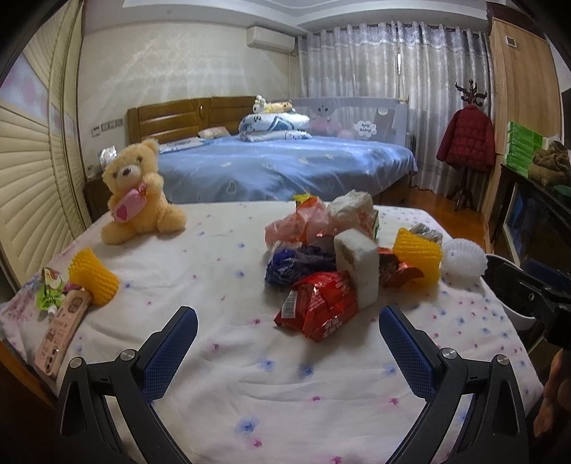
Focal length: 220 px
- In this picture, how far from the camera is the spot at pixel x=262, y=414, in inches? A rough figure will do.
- 6 inches
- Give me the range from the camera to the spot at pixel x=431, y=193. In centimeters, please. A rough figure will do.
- 217 centimeters
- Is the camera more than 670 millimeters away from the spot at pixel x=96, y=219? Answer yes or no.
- yes
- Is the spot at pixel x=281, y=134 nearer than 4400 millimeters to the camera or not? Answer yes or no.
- yes
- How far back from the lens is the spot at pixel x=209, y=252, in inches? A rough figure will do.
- 15 inches
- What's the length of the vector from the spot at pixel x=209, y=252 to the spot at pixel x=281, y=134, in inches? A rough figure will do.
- 66 inches
